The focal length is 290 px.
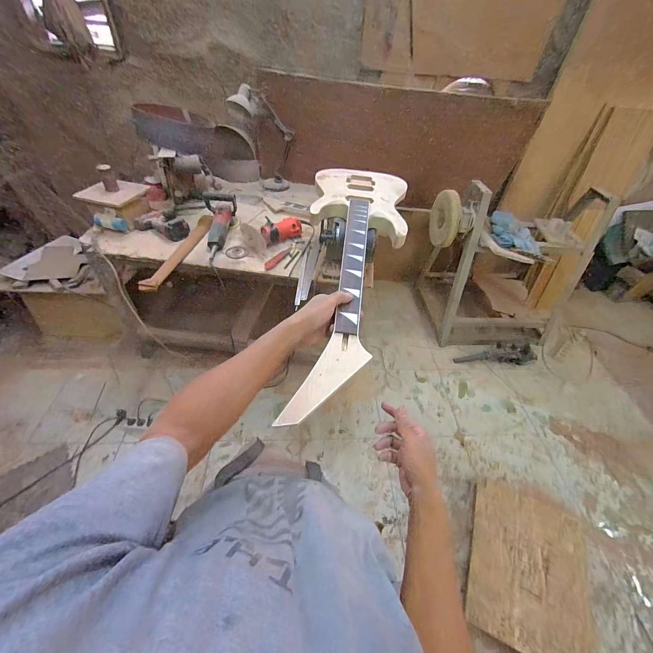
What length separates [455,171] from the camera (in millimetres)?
1591

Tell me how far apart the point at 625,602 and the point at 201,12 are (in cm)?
284.5

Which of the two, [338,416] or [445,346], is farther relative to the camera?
[445,346]

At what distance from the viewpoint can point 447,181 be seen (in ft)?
5.360

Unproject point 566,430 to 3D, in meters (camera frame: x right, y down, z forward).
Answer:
(1.207, 0.524, 1.479)

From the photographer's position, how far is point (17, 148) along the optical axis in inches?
59.81

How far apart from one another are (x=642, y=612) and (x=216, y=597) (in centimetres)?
167.3

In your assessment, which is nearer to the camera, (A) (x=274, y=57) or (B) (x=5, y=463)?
(B) (x=5, y=463)

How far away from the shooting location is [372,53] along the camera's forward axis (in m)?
1.401

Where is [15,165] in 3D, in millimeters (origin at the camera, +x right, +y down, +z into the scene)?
(-1619, -836, 1531)

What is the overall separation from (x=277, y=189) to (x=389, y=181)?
2.626 ft

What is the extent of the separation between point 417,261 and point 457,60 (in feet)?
3.390

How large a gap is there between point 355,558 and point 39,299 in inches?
74.51

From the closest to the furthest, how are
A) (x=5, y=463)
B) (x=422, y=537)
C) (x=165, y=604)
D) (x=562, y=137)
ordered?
1. (x=165, y=604)
2. (x=422, y=537)
3. (x=5, y=463)
4. (x=562, y=137)

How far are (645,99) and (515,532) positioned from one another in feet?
6.898

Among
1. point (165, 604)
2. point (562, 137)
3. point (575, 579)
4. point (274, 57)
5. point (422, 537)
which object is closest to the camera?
point (165, 604)

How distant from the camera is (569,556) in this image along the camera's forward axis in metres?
1.111

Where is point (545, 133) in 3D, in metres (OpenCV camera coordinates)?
(1.285, -1.132, 1.728)

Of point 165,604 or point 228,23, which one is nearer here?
point 165,604

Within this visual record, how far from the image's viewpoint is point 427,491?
0.449 m

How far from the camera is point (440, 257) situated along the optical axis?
1851 mm

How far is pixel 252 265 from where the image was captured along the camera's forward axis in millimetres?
1116

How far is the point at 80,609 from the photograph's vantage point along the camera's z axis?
142 mm
